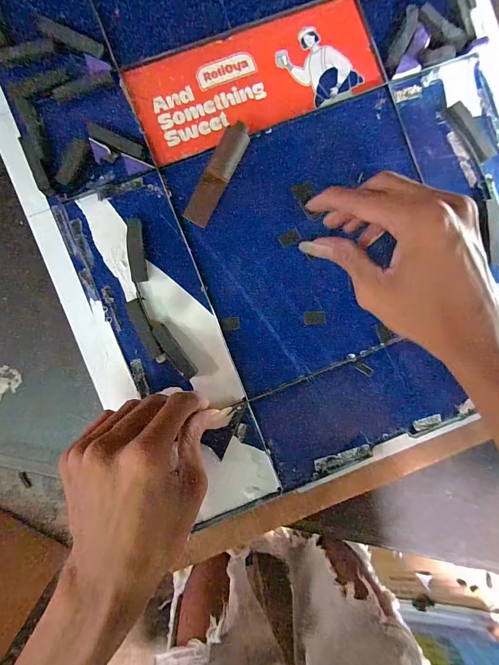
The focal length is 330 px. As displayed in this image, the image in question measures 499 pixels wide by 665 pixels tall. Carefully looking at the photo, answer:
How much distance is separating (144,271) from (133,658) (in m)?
0.556

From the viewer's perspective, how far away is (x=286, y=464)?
0.277 metres

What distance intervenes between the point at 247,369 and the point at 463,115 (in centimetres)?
27.0

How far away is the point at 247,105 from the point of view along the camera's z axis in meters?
0.260

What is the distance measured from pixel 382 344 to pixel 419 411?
66 millimetres

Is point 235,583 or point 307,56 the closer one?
point 307,56

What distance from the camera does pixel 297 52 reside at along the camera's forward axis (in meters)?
0.262

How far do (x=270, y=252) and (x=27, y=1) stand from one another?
25.9 centimetres

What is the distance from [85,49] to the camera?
0.777ft

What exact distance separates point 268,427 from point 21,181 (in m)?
0.273

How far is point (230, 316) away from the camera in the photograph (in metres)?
0.265

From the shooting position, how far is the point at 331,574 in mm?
537

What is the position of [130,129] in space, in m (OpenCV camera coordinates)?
(-0.093, -0.158, 0.246)

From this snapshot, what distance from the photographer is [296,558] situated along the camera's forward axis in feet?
1.996

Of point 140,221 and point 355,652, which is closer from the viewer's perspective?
point 140,221

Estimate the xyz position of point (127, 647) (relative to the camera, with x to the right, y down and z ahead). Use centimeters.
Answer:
(-17.4, 44.7, 47.3)

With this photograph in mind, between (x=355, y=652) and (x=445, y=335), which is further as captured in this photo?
(x=355, y=652)

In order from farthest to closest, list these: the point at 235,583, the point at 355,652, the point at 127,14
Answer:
1. the point at 235,583
2. the point at 355,652
3. the point at 127,14

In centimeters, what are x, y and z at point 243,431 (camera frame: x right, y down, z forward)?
(-0.6, 8.1, 27.2)

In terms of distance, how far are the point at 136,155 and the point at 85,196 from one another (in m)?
0.051

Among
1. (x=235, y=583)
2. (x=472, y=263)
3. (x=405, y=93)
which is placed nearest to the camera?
(x=472, y=263)

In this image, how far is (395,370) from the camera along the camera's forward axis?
28.4cm

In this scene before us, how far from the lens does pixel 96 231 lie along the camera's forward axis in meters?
0.251
